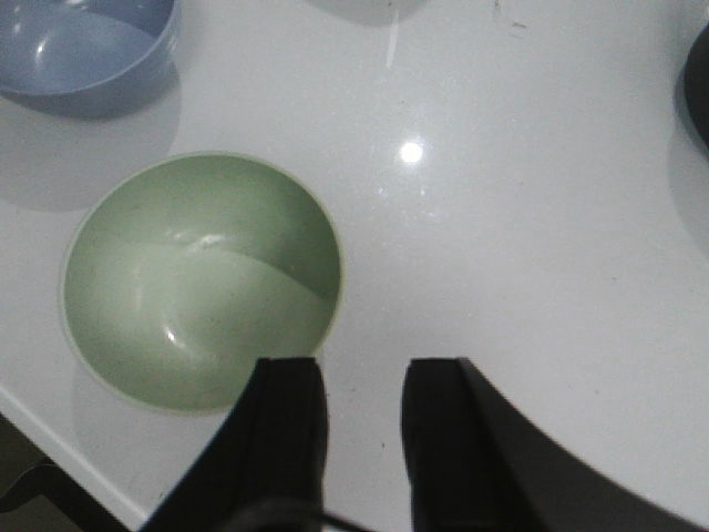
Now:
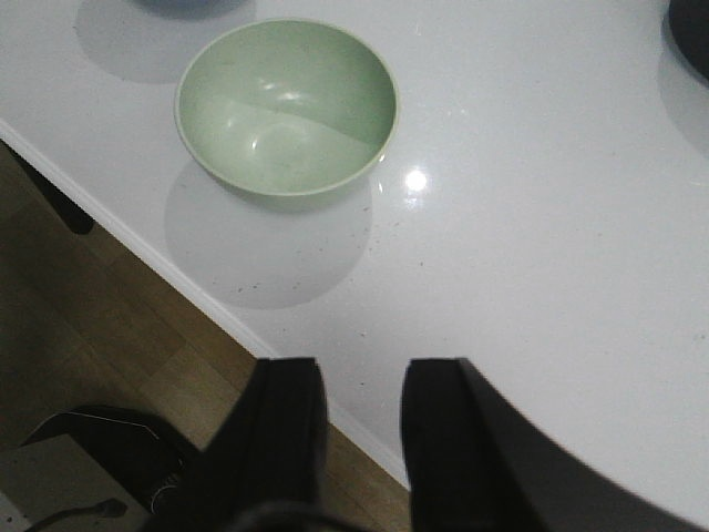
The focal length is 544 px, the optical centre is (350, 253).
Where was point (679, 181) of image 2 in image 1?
[693, 304]
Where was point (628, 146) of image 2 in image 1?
[631, 260]
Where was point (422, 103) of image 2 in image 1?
[382, 216]
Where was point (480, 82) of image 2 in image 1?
[451, 181]
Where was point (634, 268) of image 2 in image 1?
[638, 430]
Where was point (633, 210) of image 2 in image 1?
[637, 348]
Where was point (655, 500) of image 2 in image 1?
out of view
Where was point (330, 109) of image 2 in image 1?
[266, 244]
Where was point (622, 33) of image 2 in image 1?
[624, 102]
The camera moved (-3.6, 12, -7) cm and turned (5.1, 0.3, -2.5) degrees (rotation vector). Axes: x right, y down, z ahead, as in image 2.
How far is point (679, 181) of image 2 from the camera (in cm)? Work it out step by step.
In image 1: (693, 304)
Lens distortion: small
With the camera's turn undone = (693, 304) rotated by (-5.1, -0.3, 2.5) degrees = (690, 368)
Parallax in y = 368 − 181 = 187 px
Pixels from centre = 368 − 253 = 115 px
Depth = (focal length × move down − pixels from centre × move ahead) ÷ parallax = (544 × 12 − 115 × (-7)) ÷ 187 = (6528 − (-805)) ÷ 187 = 7333 ÷ 187 = 39.2 cm
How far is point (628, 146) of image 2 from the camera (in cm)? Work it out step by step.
In image 1: (631, 260)
Lens distortion: small
With the camera's turn undone = (631, 260) rotated by (-5.1, -0.3, 2.5) degrees = (627, 321)
Parallax in y = 321 − 146 = 175 px
Pixels from centre = 321 − 253 = 68 px
Depth = (focal length × move down − pixels from centre × move ahead) ÷ parallax = (544 × 12 − 68 × (-7)) ÷ 175 = (6528 − (-476)) ÷ 175 = 7004 ÷ 175 = 40.0 cm
